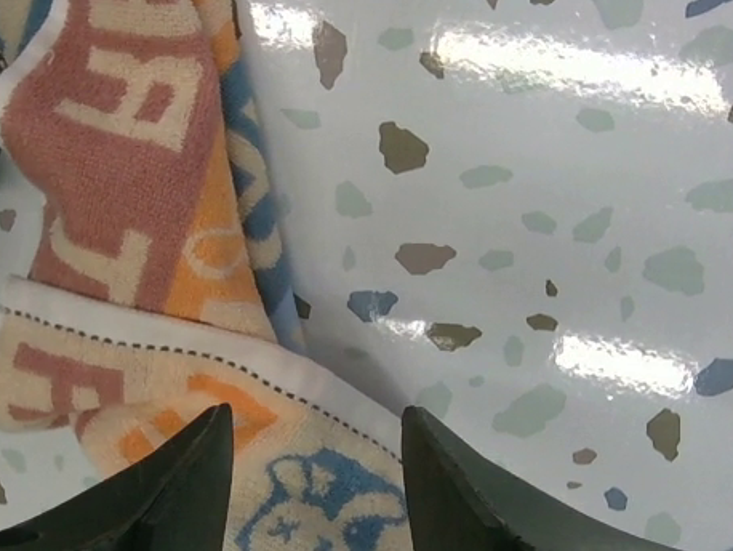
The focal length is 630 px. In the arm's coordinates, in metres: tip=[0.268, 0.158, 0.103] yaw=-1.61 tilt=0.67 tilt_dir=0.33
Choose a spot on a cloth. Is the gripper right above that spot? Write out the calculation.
Cloth: at (136, 327)
Where the gripper would land: (387, 330)
Error right in the picture: about -0.076 m
Error up in the picture: about 0.007 m
Picture right, in the arm's axes = (cos(yaw), sin(yaw)) = (cos(-1.61), sin(-1.61)) = (-0.039, -0.999)
Picture up, in the arm's axes = (-sin(yaw), cos(yaw)) = (0.999, -0.039)
Move = error right * picture right + error up * picture up = -0.076 * (-0.039, -0.999) + 0.007 * (0.999, -0.039) = (0.010, 0.076) m
Target = tip + move = (0.268, 0.158) + (0.010, 0.076) = (0.278, 0.234) m
Length of the move = sqrt(0.010^2 + 0.076^2) = 0.077 m
Lined up (within 0.02 m)? 0.077 >= 0.02, so no
